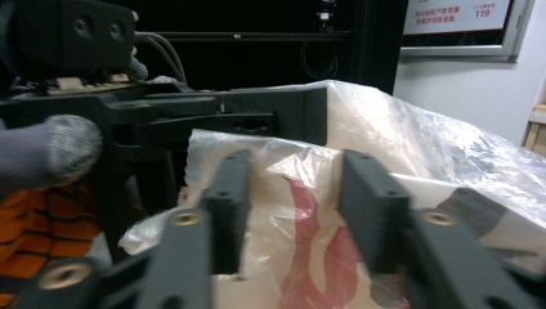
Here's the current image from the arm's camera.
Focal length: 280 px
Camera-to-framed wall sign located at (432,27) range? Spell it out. one thousand four hundred twenty-three millimetres
